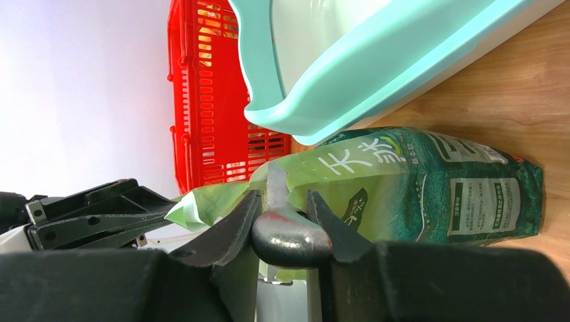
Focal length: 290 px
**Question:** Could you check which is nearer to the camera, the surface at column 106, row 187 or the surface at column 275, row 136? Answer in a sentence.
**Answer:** It looks like the surface at column 106, row 187 is nearer.

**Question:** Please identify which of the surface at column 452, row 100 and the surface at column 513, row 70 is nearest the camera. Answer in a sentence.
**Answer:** The surface at column 513, row 70 is closest.

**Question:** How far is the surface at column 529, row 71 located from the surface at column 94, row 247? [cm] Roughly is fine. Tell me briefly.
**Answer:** Around 43 cm, point to point.

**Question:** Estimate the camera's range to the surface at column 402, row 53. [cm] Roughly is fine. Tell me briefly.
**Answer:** 25 cm from the camera.

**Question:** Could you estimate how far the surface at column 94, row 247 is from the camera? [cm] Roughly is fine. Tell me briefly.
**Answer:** Estimated at 27 cm.

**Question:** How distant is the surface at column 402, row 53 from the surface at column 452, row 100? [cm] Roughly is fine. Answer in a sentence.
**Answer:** I get 12 cm.

